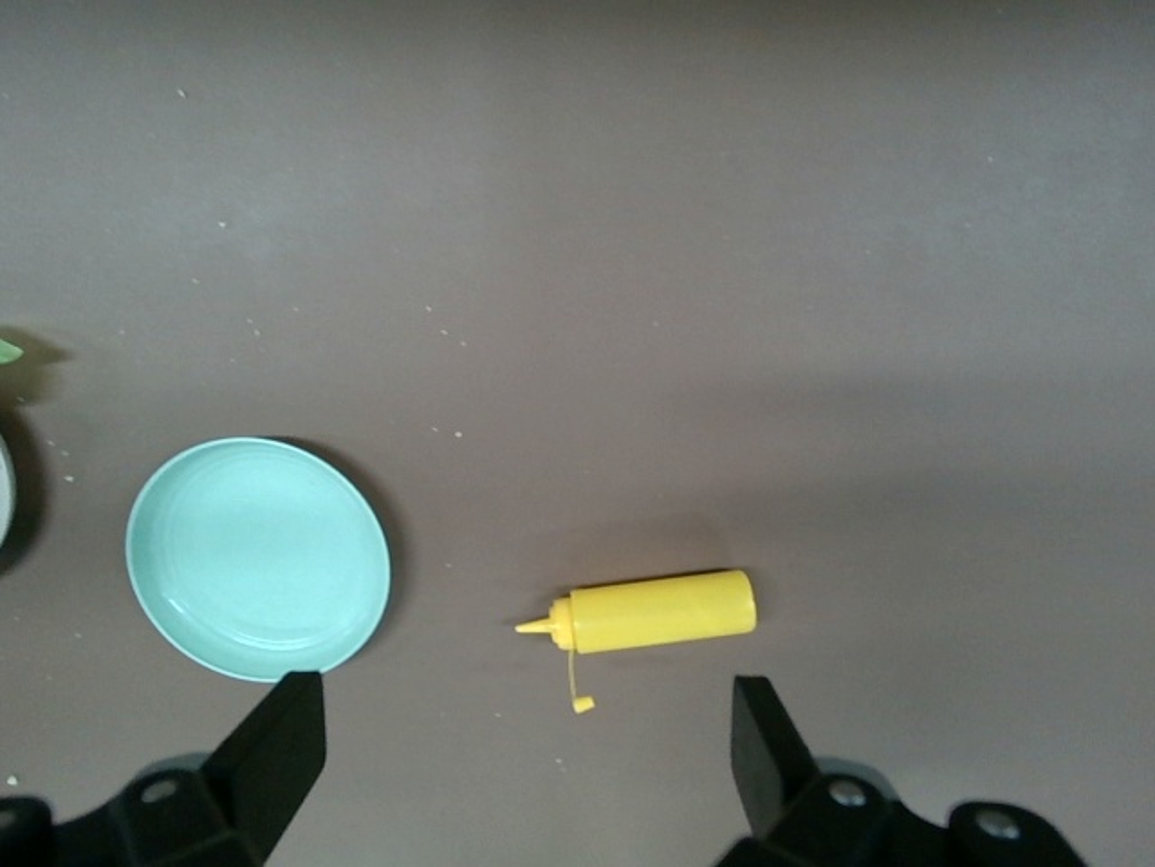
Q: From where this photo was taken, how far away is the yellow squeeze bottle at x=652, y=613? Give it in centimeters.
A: 51.9 centimeters
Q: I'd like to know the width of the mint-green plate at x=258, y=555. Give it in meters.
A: 0.198 meters
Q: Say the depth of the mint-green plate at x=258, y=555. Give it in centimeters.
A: 54.6 centimeters
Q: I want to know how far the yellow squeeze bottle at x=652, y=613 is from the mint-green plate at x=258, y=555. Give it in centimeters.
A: 31.0 centimeters
